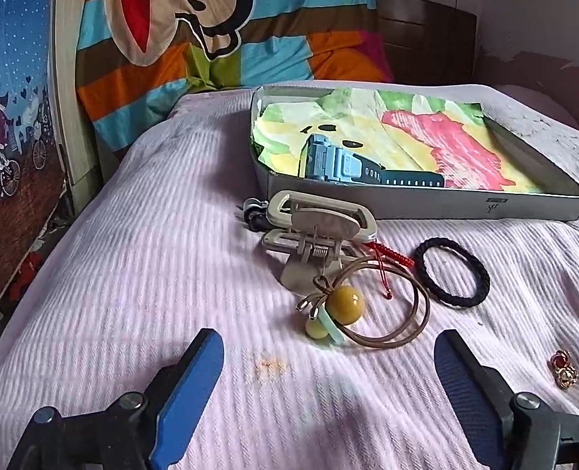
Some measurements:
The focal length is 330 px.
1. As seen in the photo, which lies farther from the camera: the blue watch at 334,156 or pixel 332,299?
The more distant is the blue watch at 334,156.
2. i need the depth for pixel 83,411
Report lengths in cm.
9.2 cm from the camera.
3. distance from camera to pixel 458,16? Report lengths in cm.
Maybe 135.9 cm.
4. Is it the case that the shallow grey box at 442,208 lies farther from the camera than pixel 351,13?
No
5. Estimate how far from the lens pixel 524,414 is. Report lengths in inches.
It's roughly 2.1 in from the lens.
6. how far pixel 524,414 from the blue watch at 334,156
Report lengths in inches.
I'd say 7.2 in.
